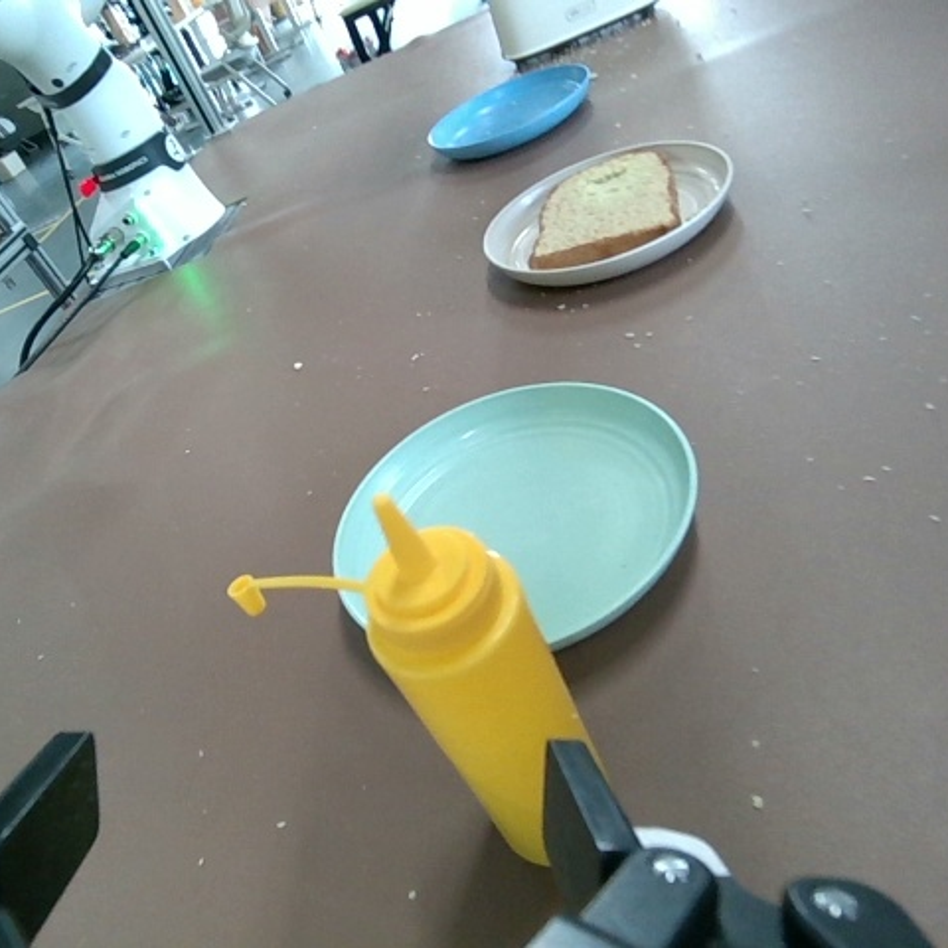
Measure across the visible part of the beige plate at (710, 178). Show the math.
True span ≈ 19.5 cm
Opposite edges: (484, 257), (733, 174)
Apparent span = √((733 − 484)² + (257 − 174)²) = 262 px
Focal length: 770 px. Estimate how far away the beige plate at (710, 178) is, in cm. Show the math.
Distance from the camera = focal length × true span / apparent span = 770 × 19.5 / 262 = 57.3 cm
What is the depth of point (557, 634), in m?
0.331
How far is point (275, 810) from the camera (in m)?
0.359
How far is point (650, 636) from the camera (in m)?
0.343
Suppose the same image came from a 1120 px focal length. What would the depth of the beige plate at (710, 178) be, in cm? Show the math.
Distance from the camera = focal length × true span / apparent span = 1120 × 19.5 / 262 = 83.4 cm
